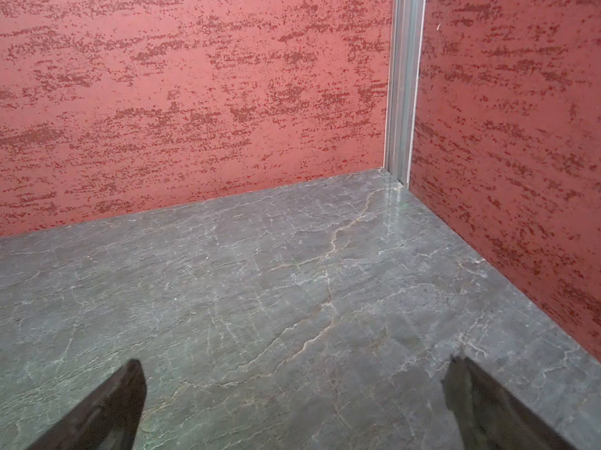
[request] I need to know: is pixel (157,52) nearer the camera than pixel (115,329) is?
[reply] no
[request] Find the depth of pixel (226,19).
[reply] 0.385 metres
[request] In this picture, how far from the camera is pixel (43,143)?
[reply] 0.406 metres
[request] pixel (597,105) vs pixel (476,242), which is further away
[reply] pixel (476,242)
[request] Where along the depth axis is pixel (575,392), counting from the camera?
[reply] 0.217 metres
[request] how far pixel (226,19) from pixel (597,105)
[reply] 0.390 metres
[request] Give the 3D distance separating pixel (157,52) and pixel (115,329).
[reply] 0.313 metres
